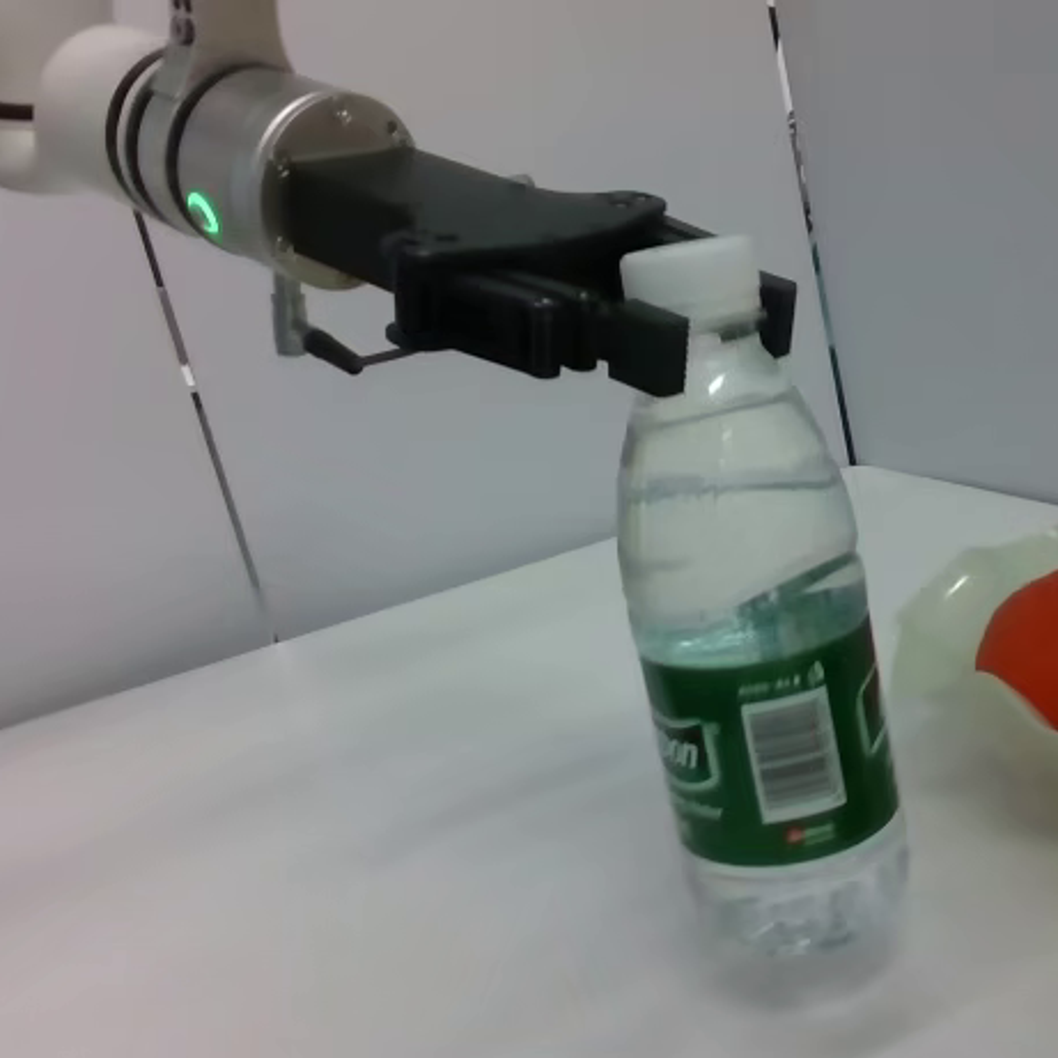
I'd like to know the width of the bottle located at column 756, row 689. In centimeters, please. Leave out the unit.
6.0
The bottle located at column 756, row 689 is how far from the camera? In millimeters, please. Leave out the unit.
341
